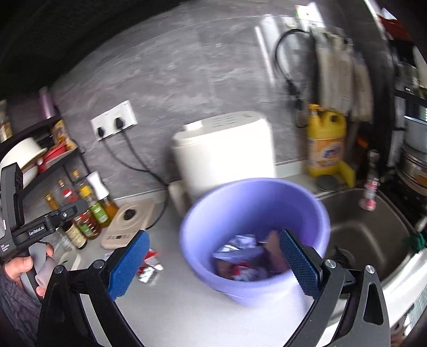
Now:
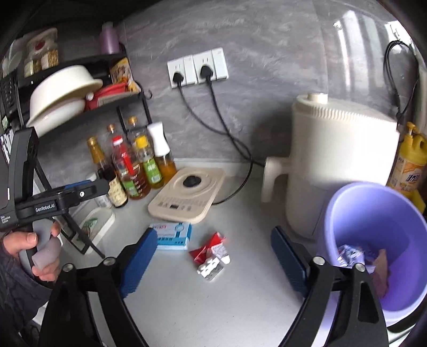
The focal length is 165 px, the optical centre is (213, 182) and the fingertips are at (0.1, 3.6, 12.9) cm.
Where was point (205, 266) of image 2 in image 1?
[142, 274]
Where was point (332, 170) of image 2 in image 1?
[202, 182]
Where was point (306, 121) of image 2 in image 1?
[175, 151]
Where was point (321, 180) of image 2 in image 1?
[198, 191]
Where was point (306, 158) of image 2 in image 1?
[184, 178]
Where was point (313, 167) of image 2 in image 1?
[189, 183]
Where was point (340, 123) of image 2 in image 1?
[192, 146]
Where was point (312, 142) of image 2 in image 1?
[181, 166]
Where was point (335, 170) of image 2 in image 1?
[204, 181]
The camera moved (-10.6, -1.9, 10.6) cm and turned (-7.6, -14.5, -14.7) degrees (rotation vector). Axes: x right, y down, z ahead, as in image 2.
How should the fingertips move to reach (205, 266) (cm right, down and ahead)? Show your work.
In image 1: (142, 274)
Lens distortion: too large to triangulate
Depth: about 26.4 cm
Right of the camera: about -1.5 cm
Down from the camera: about 14.9 cm
From the fingertips = (right, down, depth) - fingertips = (-1.5, 14.9, 26.4) - (0.1, 3.6, 12.9) = (-1.6, 11.3, 13.5) cm
Would the fingertips close on that exact spot? no
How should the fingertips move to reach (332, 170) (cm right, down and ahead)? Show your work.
In image 1: (202, 182)
Lens distortion: too large to triangulate
Depth: about 18.8 cm
Right of the camera: about 16.8 cm
Down from the camera: about -1.7 cm
From the fingertips = (right, down, depth) - fingertips = (16.8, -1.7, 18.8) - (0.1, 3.6, 12.9) = (16.7, -5.3, 5.9) cm
Would the fingertips close on that exact spot? no
